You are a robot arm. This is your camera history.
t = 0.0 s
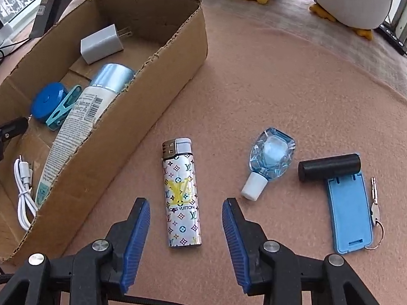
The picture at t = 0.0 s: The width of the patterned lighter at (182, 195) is 2.3 centimetres.
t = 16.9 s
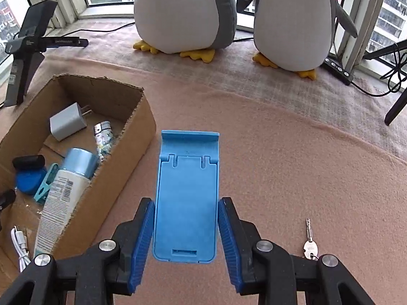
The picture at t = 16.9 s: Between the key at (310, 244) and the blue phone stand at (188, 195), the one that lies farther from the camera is the key.
